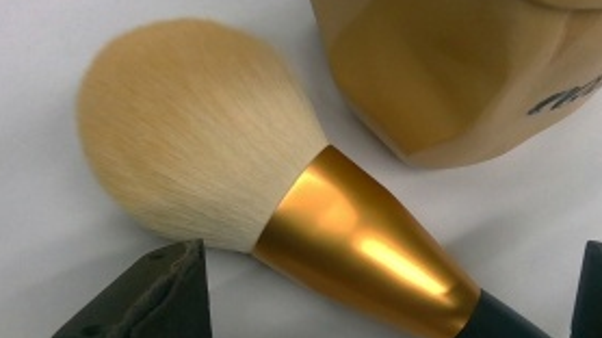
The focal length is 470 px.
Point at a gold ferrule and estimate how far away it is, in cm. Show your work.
Position in the image: (343, 241)
Endpoints: (287, 197), (467, 317)
Span in pixels = sqrt((467 - 287)**2 + (317 - 197)**2) = 216 px
Actual span ~ 4.6 cm
Distance from the camera = focal length * actual span / span in pixels = 470 * 4.6 / 216 = 10.0 cm
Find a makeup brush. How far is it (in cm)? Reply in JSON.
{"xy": [211, 157], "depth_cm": 9.2}
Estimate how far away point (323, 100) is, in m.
0.127
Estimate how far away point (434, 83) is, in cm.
9.1
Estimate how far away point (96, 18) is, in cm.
12.5
